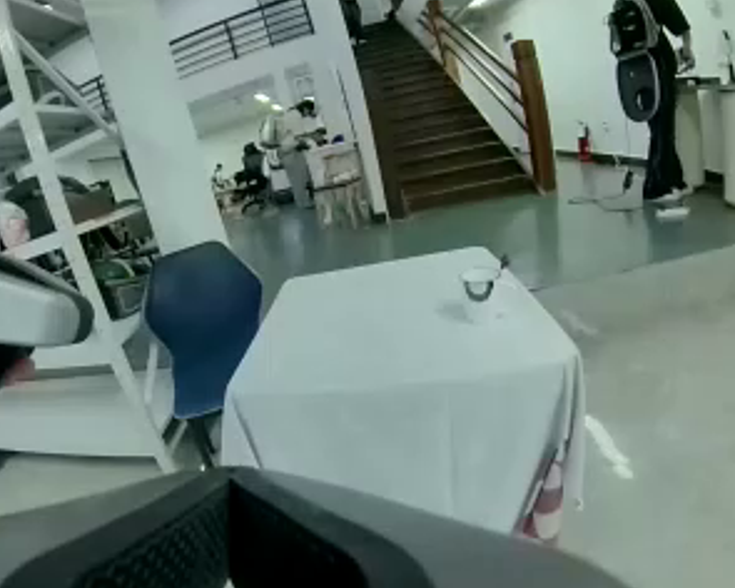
How far is the spot at pixel (x=561, y=347) from me, looking through this camera?
A) 0.44 metres
B) 1.09 metres
C) 1.70 metres
D) 0.70 metres
D) 0.70 metres
How do the spot at pixel (x=355, y=322) and the cup at (x=479, y=282) compare, which is closer to the camera?
A) the cup at (x=479, y=282)
B) the spot at pixel (x=355, y=322)
A) the cup at (x=479, y=282)
Compute the norm of the vector from the spot at pixel (x=120, y=307) to the cup at (x=479, y=282).
A) 1.29 metres
B) 0.64 metres
A) 1.29 metres
Estimate the distance that separates the spot at pixel (x=198, y=46) and the spot at pixel (x=355, y=322).
A) 7.78 metres
B) 14.86 metres
A) 7.78 metres
